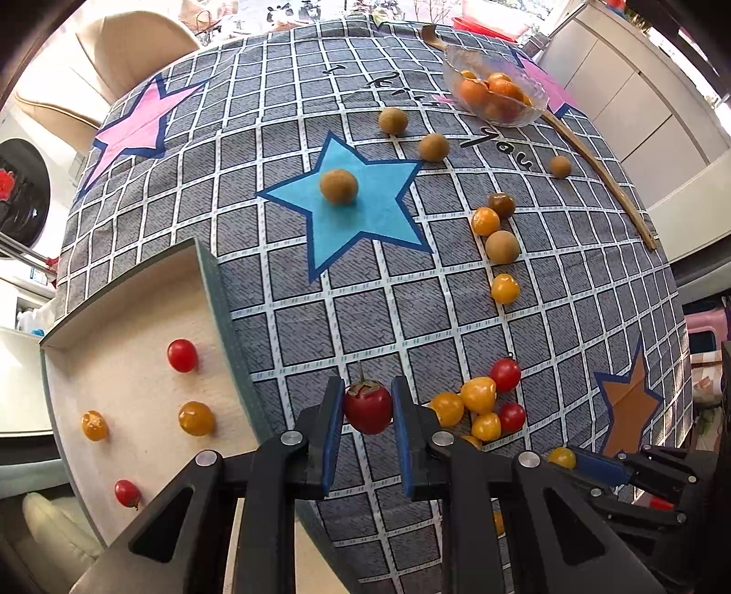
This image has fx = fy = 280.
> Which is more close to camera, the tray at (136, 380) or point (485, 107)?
tray at (136, 380)
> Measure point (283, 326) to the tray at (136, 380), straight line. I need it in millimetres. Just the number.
129
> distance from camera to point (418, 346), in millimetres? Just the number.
179
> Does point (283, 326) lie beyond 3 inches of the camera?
Yes
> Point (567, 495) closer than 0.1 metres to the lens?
Yes
